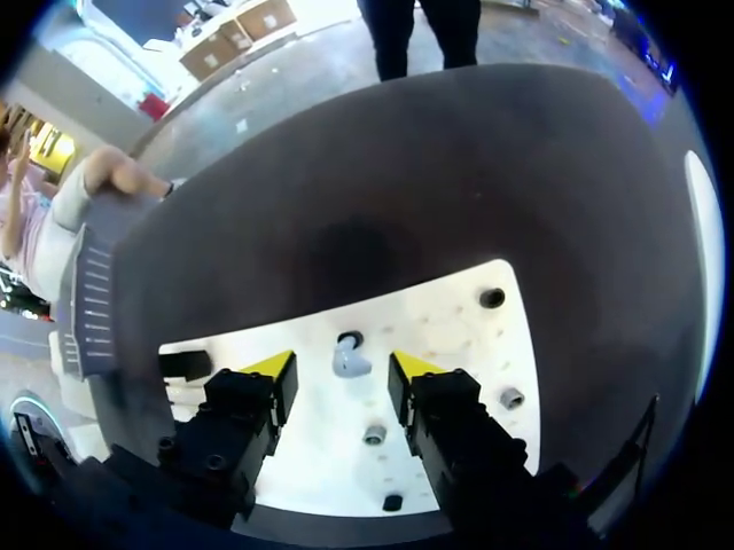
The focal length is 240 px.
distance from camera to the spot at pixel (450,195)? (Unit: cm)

14.1 centimeters

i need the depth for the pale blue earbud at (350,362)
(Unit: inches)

4.0 inches

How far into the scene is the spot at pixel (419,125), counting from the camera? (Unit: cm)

15.9 centimeters

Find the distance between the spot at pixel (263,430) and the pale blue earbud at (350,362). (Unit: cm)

4.9 centimeters

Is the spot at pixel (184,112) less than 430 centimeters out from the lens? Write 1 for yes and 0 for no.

1

